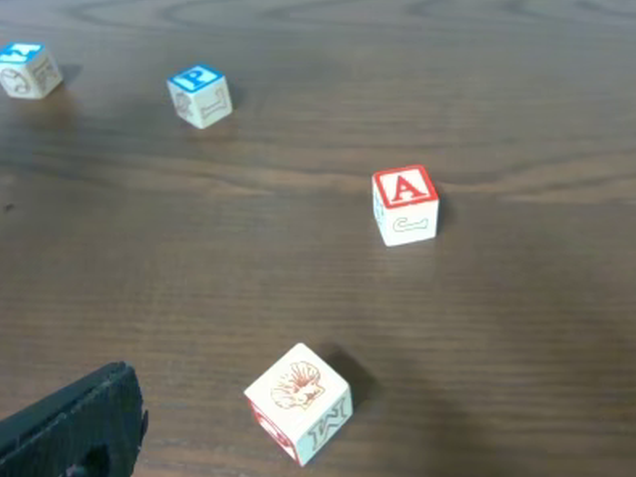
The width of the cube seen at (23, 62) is 42 mm.
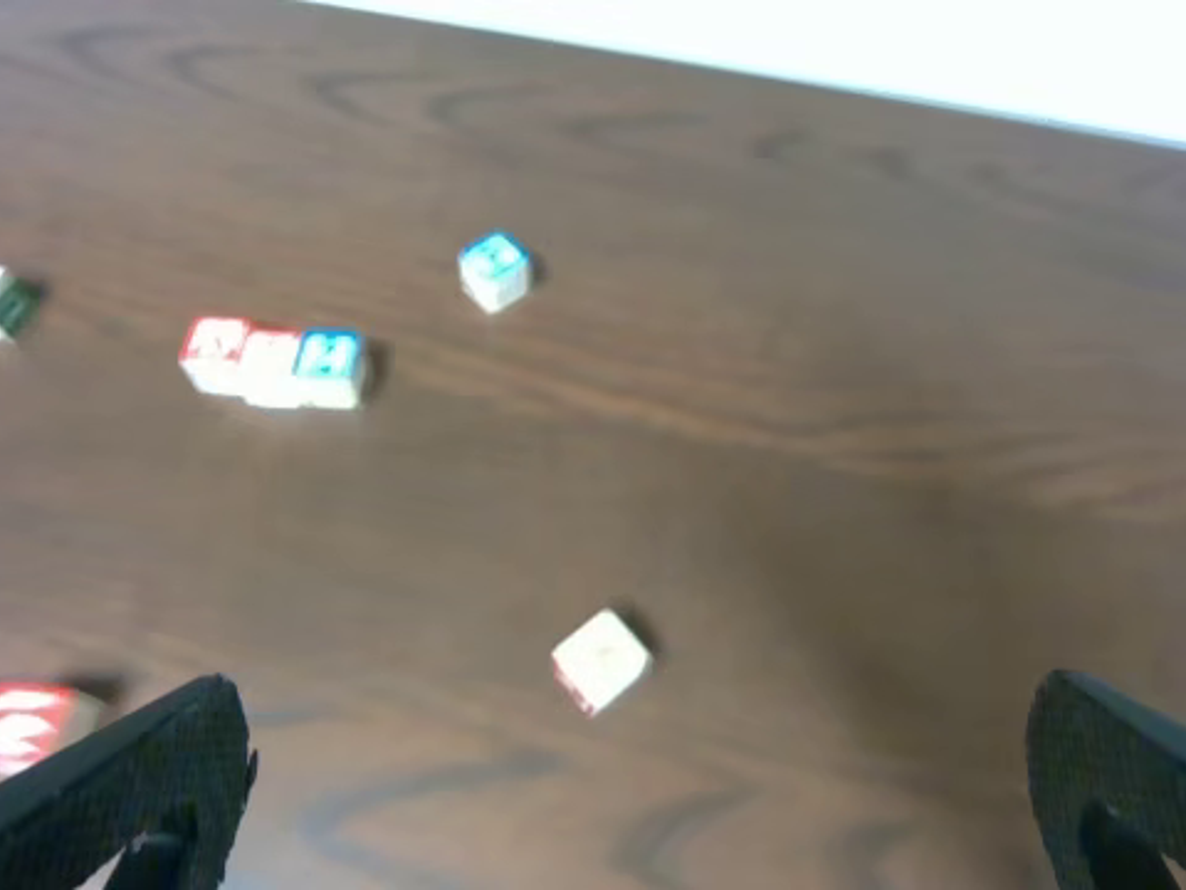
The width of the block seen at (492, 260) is 42 mm.
